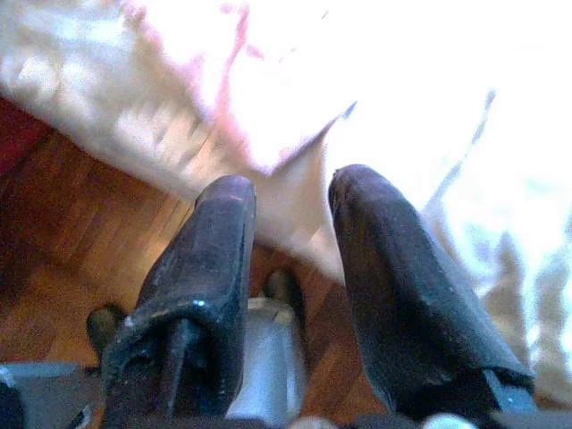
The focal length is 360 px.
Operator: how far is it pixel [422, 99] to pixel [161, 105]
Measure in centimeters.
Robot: About 17.5 centimeters apart.
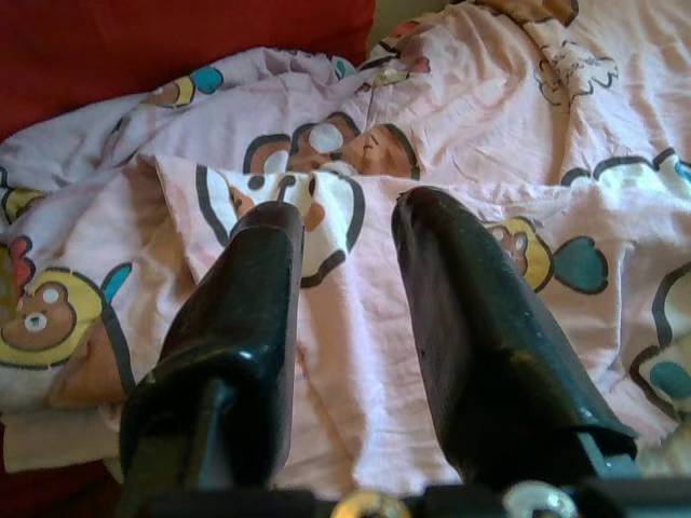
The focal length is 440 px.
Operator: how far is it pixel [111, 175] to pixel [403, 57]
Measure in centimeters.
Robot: About 43.1 centimeters apart.
